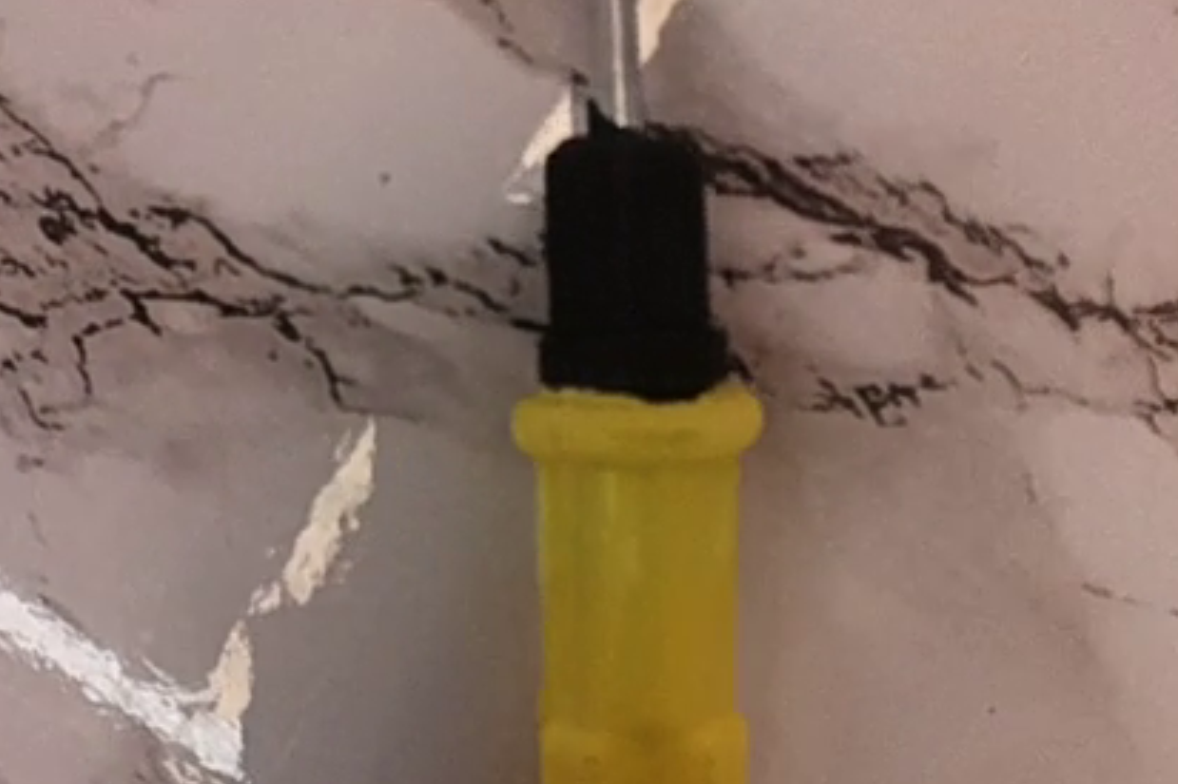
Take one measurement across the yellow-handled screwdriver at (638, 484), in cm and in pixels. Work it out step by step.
Real size ~ 1.5 cm
Edges: (540, 484), (737, 484)
Size in the image = 737 - 540 = 197 px
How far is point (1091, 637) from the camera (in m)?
0.089
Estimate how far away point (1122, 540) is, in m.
0.088
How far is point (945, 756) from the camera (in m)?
0.091
